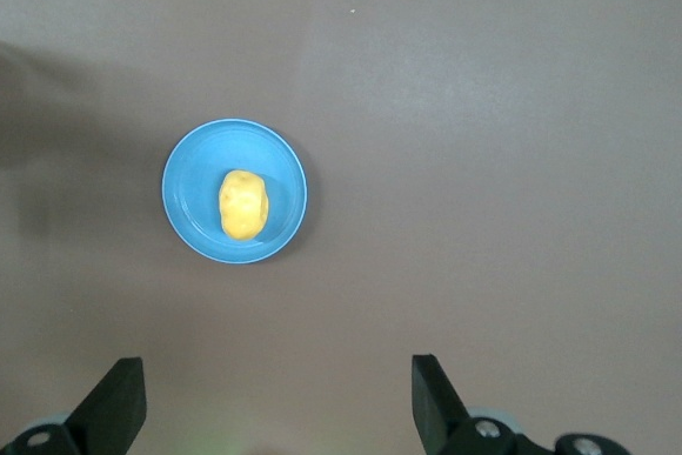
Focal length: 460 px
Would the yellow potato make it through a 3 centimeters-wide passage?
No

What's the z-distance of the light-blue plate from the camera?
It's about 62.0 centimeters away.

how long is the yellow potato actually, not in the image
It's about 9.0 centimeters long.

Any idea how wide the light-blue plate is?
Looks like 19.7 centimeters.

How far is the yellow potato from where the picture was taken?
58.0 centimeters.

